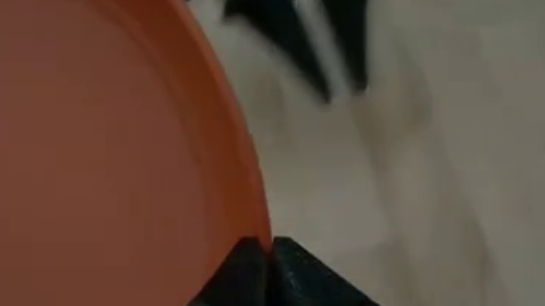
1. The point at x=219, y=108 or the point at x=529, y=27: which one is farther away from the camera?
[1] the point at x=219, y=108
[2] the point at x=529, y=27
[2]
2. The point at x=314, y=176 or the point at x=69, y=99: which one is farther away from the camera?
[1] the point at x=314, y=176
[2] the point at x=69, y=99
[1]
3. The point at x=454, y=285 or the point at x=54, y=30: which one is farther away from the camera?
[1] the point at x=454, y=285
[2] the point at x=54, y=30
[1]
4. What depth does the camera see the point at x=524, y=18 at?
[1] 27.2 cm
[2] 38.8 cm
[2]
